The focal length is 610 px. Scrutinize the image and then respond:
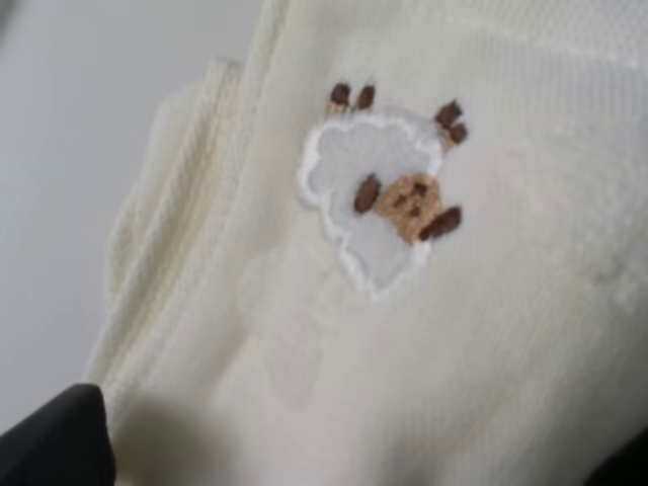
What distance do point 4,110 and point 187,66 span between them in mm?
79

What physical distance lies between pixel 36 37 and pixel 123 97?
0.151 ft

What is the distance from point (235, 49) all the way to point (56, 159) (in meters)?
0.082

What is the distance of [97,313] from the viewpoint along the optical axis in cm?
23.1

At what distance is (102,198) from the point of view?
9.22 inches

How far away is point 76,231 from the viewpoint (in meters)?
0.236

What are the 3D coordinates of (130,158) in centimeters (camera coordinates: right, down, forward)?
(-7.4, -3.3, 23.3)

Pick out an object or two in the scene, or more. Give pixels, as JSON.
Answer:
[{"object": "towel", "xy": [456, 335]}, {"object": "embroidered sheep", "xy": [381, 207]}]

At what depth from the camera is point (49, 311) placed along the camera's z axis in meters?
0.237

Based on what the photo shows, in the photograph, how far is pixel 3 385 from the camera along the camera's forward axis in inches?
9.39

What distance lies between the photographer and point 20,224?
0.794 ft

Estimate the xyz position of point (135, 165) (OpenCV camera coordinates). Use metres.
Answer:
(-0.071, -0.030, 0.231)

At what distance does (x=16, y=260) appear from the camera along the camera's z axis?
24.1 centimetres

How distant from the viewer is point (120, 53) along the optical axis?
9.30 inches

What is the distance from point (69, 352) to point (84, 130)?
8.5 cm
